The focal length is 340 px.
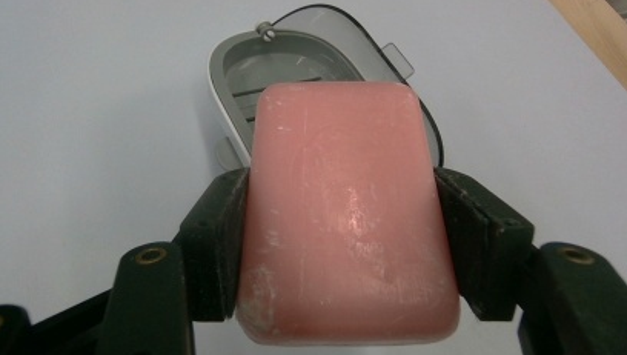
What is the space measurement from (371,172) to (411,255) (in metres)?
0.02

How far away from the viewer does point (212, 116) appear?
0.21m

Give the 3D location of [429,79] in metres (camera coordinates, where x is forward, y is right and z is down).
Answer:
(0.238, 0.083, -0.070)

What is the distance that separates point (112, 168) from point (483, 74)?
0.26 metres

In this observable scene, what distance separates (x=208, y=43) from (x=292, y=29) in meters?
0.09

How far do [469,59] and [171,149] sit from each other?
0.722 ft

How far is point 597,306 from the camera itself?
0.175ft

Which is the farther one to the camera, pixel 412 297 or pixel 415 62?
pixel 415 62

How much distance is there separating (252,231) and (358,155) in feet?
0.11

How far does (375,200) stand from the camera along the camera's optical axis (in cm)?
8.6

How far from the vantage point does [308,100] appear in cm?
10.0

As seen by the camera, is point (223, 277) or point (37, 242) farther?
point (37, 242)

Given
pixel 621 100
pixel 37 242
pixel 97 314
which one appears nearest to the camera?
pixel 97 314

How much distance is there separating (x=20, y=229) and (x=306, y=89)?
0.590 feet

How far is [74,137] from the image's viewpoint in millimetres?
201

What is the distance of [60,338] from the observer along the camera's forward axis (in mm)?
60

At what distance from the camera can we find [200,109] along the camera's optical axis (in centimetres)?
21.4

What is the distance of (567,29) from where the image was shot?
0.883ft

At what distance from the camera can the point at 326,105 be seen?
0.10 m

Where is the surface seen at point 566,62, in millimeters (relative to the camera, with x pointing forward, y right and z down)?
(254, 194, -88)

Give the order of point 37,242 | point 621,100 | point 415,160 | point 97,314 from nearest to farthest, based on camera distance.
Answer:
1. point 97,314
2. point 415,160
3. point 37,242
4. point 621,100

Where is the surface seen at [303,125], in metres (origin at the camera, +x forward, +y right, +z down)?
(0.096, -0.003, -0.015)
